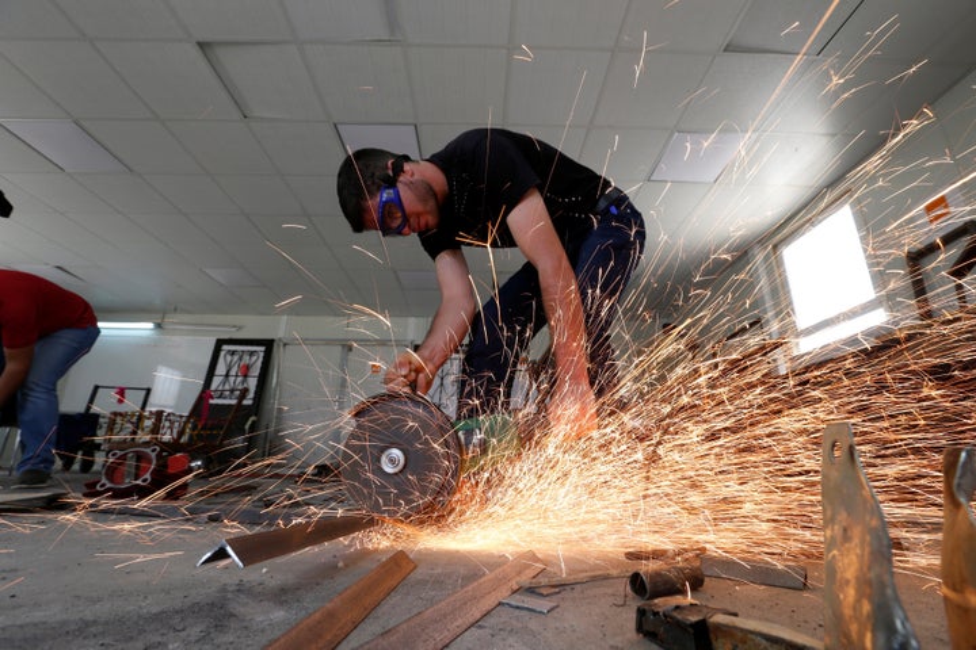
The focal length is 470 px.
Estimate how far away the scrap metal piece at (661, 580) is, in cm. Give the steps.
Edges: (628, 587), (704, 575)
True size ≈ 14.3 cm
Size in the image = √((704 − 628)² + (587 − 575)²) = 77 px
Distance from the camera = focal length × true size ÷ size in the image = 470 × 14.3 ÷ 77 = 87.3 cm
